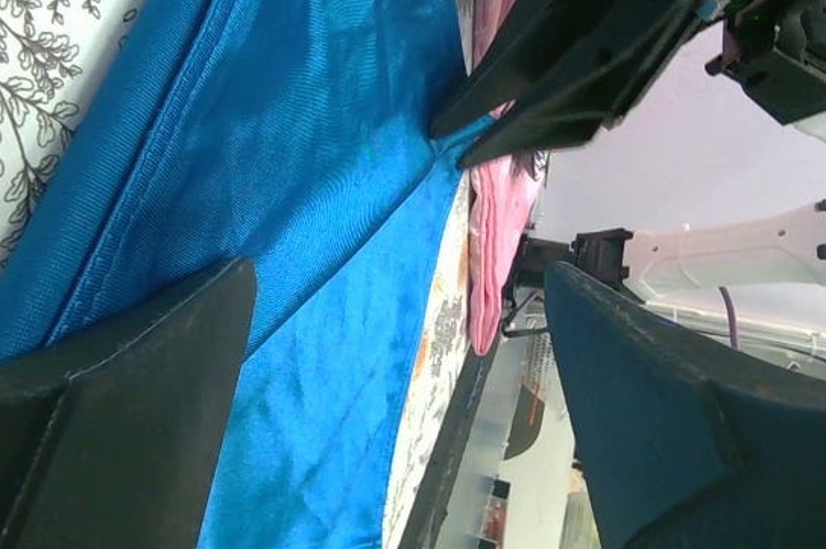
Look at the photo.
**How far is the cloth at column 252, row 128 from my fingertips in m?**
0.051 metres

